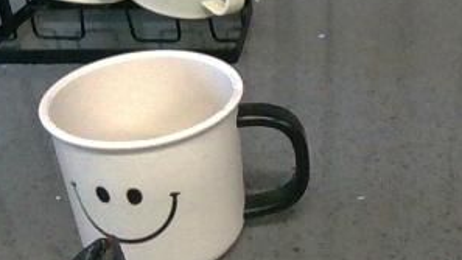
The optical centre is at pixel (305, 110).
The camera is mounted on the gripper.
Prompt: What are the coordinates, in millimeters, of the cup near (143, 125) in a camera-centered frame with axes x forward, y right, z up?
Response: (345, -90, -8)

